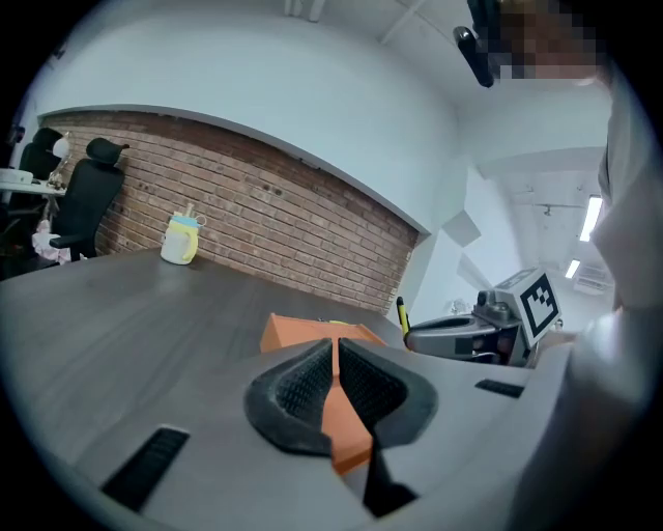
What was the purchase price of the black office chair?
The photo cannot show that.
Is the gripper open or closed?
Nearly closed.
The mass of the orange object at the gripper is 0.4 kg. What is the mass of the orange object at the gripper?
The mass of the orange object is 0.4 kg.
Determine whether point (392,273) or point (236,296) is closer to the camera.
point (236,296)
Work out how far the box at (312,335) is from the camera's viewpoint. Measure in cm. Leave out the unit.
27.5
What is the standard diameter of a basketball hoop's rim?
The rim of a standard basketball hoop is about 46 centimetres (18 inches) in diameter.
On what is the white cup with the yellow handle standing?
The cup is standing on the grey table.
Under 40cm from the camera, point (375,204)?
no
